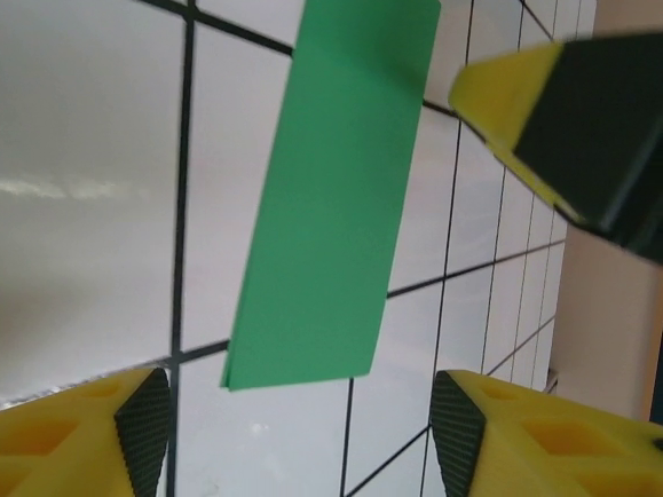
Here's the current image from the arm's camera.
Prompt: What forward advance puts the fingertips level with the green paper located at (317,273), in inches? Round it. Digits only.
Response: 3

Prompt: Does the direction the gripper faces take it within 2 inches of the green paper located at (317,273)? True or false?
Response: True

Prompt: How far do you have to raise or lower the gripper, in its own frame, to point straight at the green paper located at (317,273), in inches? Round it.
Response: 1 down

